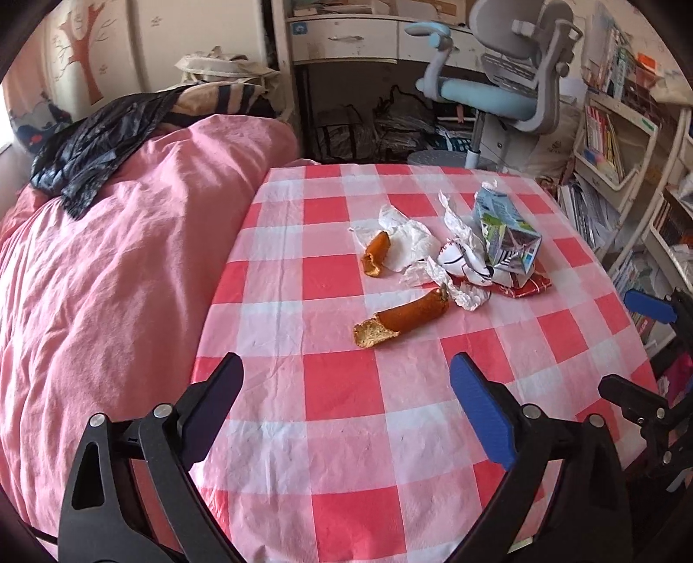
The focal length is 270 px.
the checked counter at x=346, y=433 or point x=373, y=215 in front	The checked counter at x=346, y=433.
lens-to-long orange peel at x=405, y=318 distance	207 mm.
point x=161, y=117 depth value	394 mm.
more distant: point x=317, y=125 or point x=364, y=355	Point x=317, y=125.
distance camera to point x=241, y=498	123 mm.
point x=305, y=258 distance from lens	272 mm.
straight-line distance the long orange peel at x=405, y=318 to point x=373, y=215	157 mm.
